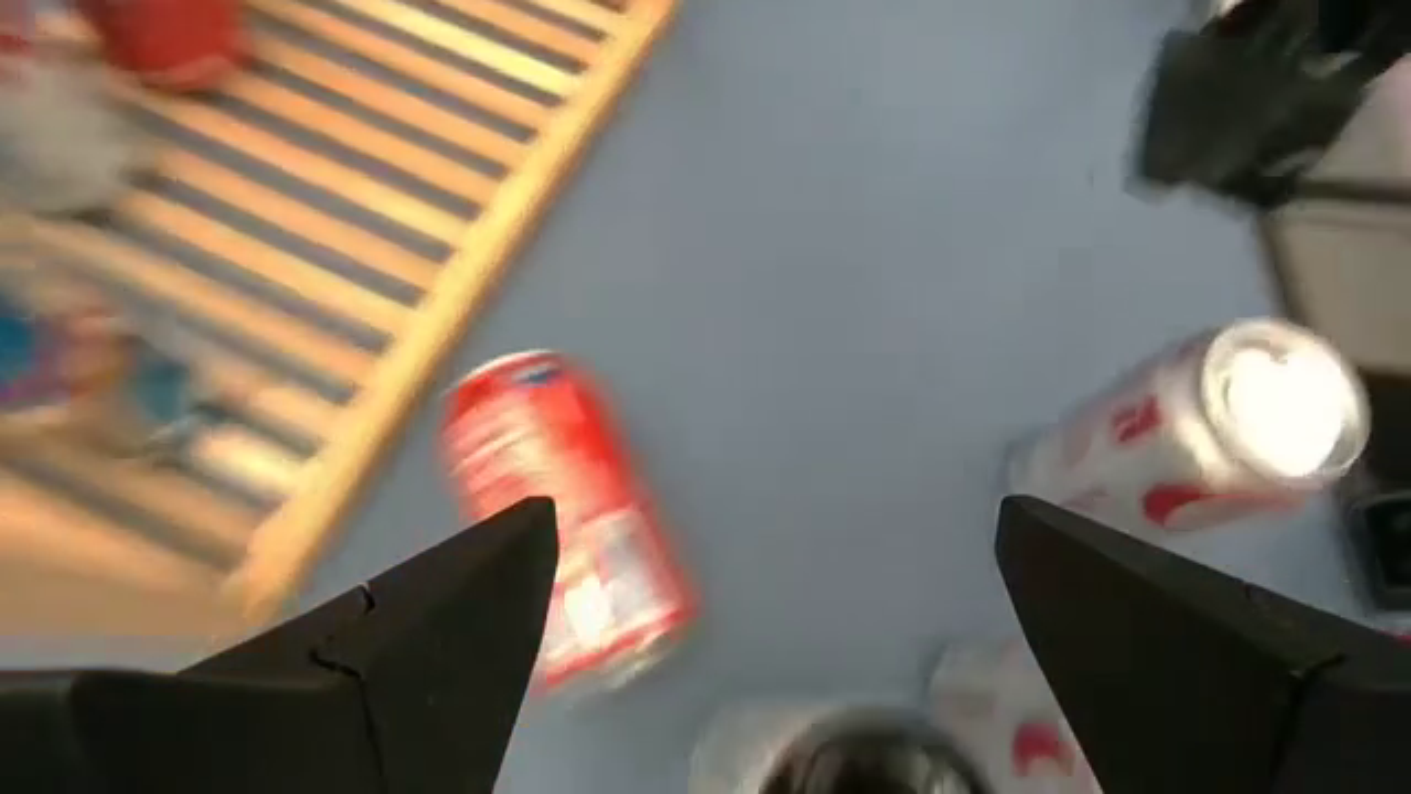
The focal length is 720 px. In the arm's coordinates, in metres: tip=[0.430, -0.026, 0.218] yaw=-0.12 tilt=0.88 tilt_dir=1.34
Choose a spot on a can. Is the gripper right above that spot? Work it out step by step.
Can: at (1222, 433)
Where the gripper would land: (673, 706)
Offset right in the picture ≈ 0.172 m
Offset up in the picture ≈ 0.070 m
Picture right, in the arm's axes = (cos(yaw), sin(yaw)) = (cos(-0.12), sin(-0.12)) = (0.993, -0.120)
Picture up, in the arm's axes = (-sin(yaw), cos(yaw)) = (0.120, 0.993)
Move = offset right × picture right + offset up × picture up = 0.172 × (0.993, -0.120) + 0.070 × (0.120, 0.993) = (0.179, 0.049) m
Goal = tip + move = (0.430, -0.026) + (0.179, 0.049) = (0.609, 0.023) m
Distance to move = √(0.179² + 0.049²) = 0.186 m
Lined up (within 0.02 m)? 0.186 ≥ 0.02, so no
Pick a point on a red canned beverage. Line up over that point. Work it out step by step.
Red canned beverage: at (173, 40)
Where the gripper would land: (673, 706)
Offset right in the picture ≈ -0.238 m
Offset up in the picture ≈ 0.259 m
Picture right, in the arm's axes = (cos(yaw), sin(yaw)) = (cos(-0.12), sin(-0.12)) = (0.993, -0.120)
Picture up, in the arm's axes = (-sin(yaw), cos(yaw)) = (0.120, 0.993)
Move = offset right × picture right + offset up × picture up = -0.238 × (0.993, -0.120) + 0.259 × (0.120, 0.993) = (-0.205, 0.286) m
Goal = tip + move = (0.430, -0.026) + (-0.205, 0.286) = (0.225, 0.260) m
Distance to move = √((-0.205)² + 0.286²) = 0.352 m
Lined up before moving (within 0.02 m)? 0.352 ≥ 0.02, so no
